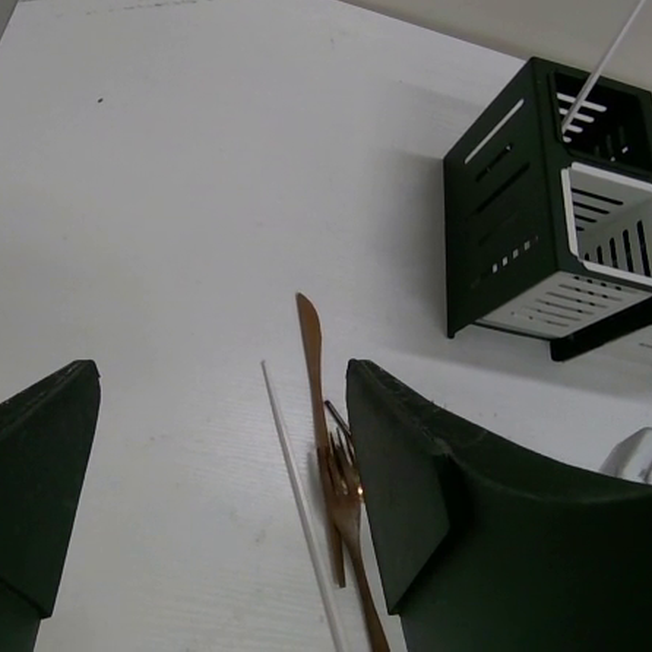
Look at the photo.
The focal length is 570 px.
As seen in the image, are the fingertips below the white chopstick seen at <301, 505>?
no
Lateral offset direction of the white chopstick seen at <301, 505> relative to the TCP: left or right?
right
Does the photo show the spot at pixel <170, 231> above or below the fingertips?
above
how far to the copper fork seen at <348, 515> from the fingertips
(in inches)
11.2
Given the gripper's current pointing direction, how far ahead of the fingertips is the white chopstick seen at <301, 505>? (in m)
0.060
